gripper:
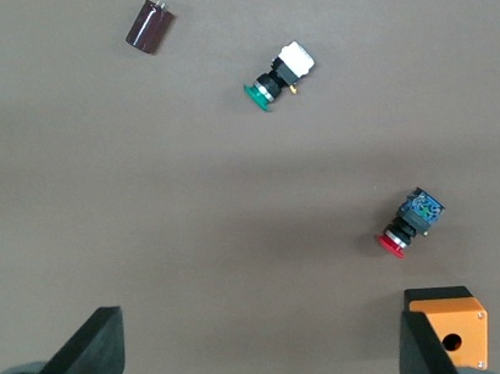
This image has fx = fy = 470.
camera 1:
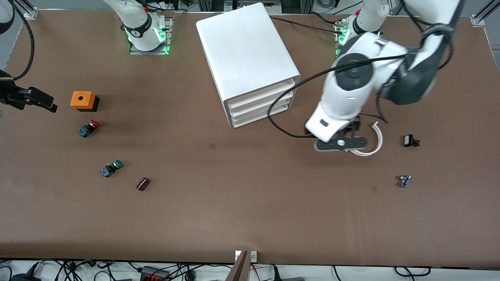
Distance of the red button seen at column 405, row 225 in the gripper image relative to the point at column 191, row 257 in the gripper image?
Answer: The real-world distance between the point at column 191, row 257 in the gripper image and the red button seen at column 405, row 225 in the gripper image is approximately 253 millimetres.
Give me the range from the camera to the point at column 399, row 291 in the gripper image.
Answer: By my estimate, the point at column 399, row 291 in the gripper image is 564 millimetres from the camera.
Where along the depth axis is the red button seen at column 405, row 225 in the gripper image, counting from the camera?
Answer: The estimated depth of the red button seen at column 405, row 225 in the gripper image from the camera is 525 millimetres.
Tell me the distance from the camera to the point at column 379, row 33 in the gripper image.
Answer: The camera sees the point at column 379, row 33 in the gripper image at a depth of 501 millimetres.
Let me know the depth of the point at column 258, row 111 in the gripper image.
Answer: The distance from the camera to the point at column 258, row 111 in the gripper image is 534 millimetres.
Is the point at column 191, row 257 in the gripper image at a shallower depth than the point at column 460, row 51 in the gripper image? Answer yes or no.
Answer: no
